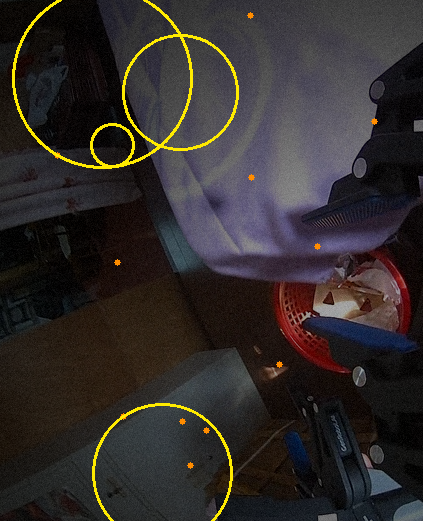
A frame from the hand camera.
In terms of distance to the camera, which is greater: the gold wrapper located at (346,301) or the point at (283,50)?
gold wrapper located at (346,301)

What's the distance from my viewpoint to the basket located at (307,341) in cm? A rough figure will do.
40

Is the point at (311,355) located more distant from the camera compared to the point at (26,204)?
no

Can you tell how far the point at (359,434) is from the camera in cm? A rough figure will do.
78

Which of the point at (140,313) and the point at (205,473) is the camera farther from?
point at (140,313)

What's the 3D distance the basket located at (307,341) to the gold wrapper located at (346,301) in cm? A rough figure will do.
9

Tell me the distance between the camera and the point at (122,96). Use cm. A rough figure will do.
147

